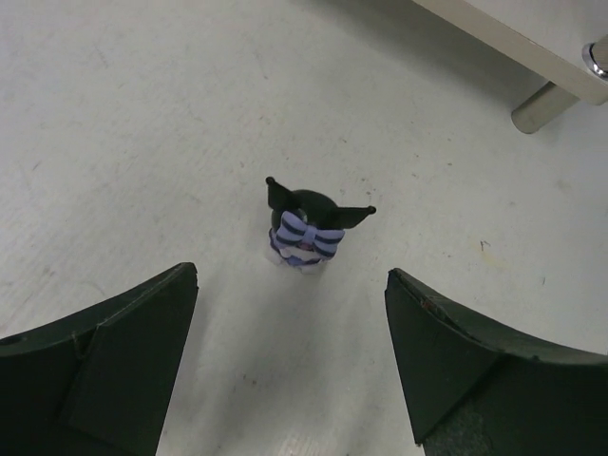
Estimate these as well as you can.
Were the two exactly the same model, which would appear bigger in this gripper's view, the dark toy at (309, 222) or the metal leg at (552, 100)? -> the dark toy
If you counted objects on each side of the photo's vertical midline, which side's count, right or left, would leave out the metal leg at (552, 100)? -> left
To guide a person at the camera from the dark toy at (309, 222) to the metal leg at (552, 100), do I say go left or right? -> right
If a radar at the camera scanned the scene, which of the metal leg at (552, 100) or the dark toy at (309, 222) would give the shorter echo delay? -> the dark toy
